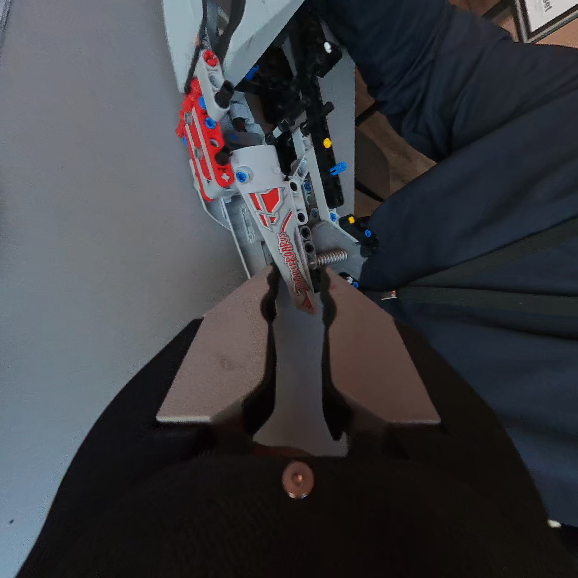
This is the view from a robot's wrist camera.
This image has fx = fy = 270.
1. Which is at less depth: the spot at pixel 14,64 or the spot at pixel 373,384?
The spot at pixel 373,384
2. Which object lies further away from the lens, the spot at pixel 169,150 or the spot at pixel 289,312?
The spot at pixel 289,312
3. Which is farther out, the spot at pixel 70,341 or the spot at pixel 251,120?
The spot at pixel 251,120
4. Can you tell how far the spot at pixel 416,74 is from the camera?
0.315 meters
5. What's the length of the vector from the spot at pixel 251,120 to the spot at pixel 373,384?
0.147 meters
